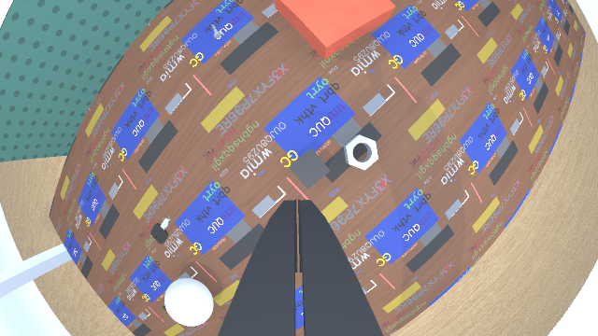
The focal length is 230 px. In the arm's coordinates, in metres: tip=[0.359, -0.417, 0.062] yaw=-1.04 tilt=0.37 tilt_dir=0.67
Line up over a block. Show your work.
Block: pixel (309, 168)
Where the gripper would land: (302, 178)
Offset right in the image ≈ 0.007 m
Offset up in the image ≈ 0.010 m
Image right, in the arm's axes = (cos(yaw), sin(yaw)) = (cos(-1.04), sin(-1.04)) = (0.506, -0.862)
Image up, in the arm's axes = (-sin(yaw), cos(yaw)) = (0.862, 0.506)
Move = offset right × image right + offset up × image up = 0.007 × (0.506, -0.862) + 0.010 × (0.862, 0.506) = (0.012, -0.001) m
New position = tip + move = (0.359, -0.417) + (0.012, -0.001) = (0.371, -0.418) m
Distance to move = √(0.012² + (-0.001)²) = 0.012 m
Lined up already (within 0.02 m)? 0.012 < 0.02, so yes
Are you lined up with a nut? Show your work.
Nut: pixel (369, 156)
Where the gripper would land: (302, 178)
Offset right in the image ≈ 0.070 m
Offset up in the image ≈ 0.021 m
Image right, in the arm's axes = (cos(yaw), sin(yaw)) = (cos(-1.04), sin(-1.04)) = (0.506, -0.862)
Image up, in the arm's axes = (-sin(yaw), cos(yaw)) = (0.862, 0.506)
Move = offset right × image right + offset up × image up = 0.070 × (0.506, -0.862) + 0.021 × (0.862, 0.506) = (0.054, -0.050) m
New position = tip + move = (0.359, -0.417) + (0.054, -0.050) = (0.413, -0.467) m
Distance to move = √(0.054² + (-0.050)²) = 0.074 m
Lined up (within 0.02 m)? 0.074 ≥ 0.02, so no
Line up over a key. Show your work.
Key: pixel (160, 231)
Where the gripper would land: (302, 178)
Offset right in the image ≈ -0.194 m
Offset up in the image ≈ -0.078 m
Image right, in the arm's axes = (cos(yaw), sin(yaw)) = (cos(-1.04), sin(-1.04)) = (0.506, -0.862)
Image up, in the arm's axes = (-sin(yaw), cos(yaw)) = (0.862, 0.506)
Move = offset right × image right + offset up × image up = -0.194 × (0.506, -0.862) + (-0.078) × (0.862, 0.506) = (-0.165, 0.128) m
New position = tip + move = (0.359, -0.417) + (-0.165, 0.128) = (0.194, -0.289) m
Distance to move = √((-0.165)² + 0.128²) = 0.209 m
Lined up already (within 0.02 m)? 0.209 ≥ 0.02, so no
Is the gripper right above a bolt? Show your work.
Bolt: pixel (217, 33)
Where the gripper would land: (302, 178)
Offset right in the image ≈ -0.100 m
Offset up in the image ≈ 0.171 m
Image right, in the arm's axes = (cos(yaw), sin(yaw)) = (cos(-1.04), sin(-1.04)) = (0.506, -0.862)
Image up, in the arm's axes = (-sin(yaw), cos(yaw)) = (0.862, 0.506)
Move = offset right × image right + offset up × image up = -0.100 × (0.506, -0.862) + 0.171 × (0.862, 0.506) = (0.097, 0.173) m
New position = tip + move = (0.359, -0.417) + (0.097, 0.173) = (0.456, -0.244) m
Distance to move = √(0.097² + 0.173²) = 0.198 m
Lined up (within 0.02 m)? 0.198 ≥ 0.02, so no
